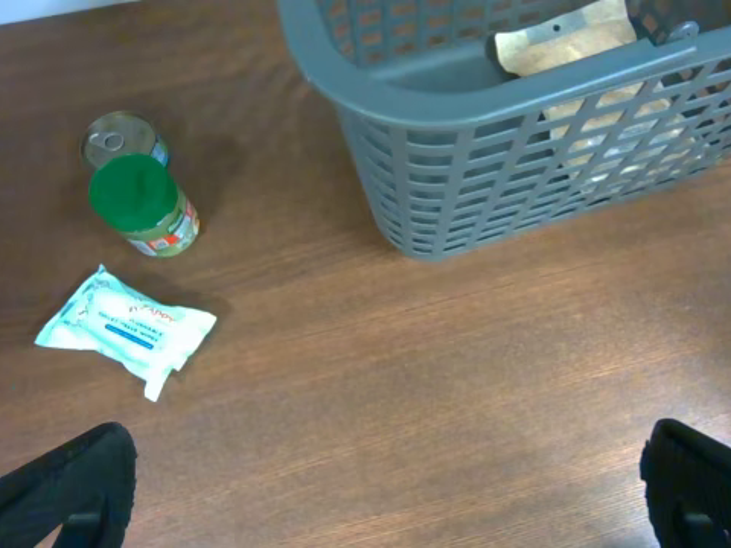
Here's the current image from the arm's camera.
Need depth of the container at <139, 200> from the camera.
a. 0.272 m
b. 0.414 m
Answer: b
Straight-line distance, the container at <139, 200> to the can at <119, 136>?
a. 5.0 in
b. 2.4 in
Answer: a
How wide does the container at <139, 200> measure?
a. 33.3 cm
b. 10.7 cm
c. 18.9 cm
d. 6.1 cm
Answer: d
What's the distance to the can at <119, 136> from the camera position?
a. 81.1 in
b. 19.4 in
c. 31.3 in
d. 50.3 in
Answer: b
